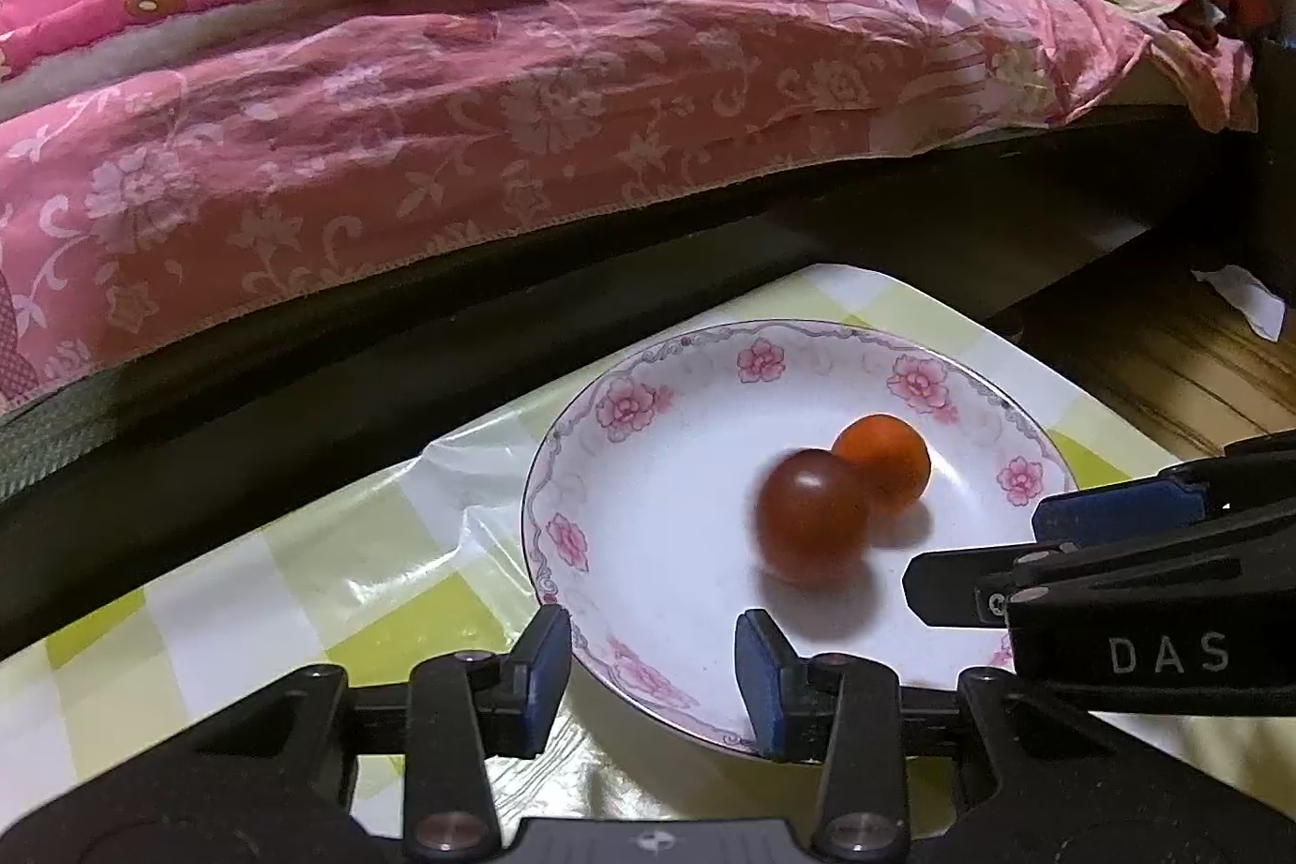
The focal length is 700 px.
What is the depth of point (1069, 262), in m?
0.565
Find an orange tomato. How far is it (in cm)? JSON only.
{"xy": [891, 455], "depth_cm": 22.6}
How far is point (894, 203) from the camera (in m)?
0.374
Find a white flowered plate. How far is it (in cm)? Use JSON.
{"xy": [646, 476], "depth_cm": 24.8}
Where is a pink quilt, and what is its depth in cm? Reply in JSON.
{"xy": [412, 120], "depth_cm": 22.4}
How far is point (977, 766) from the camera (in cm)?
7.6
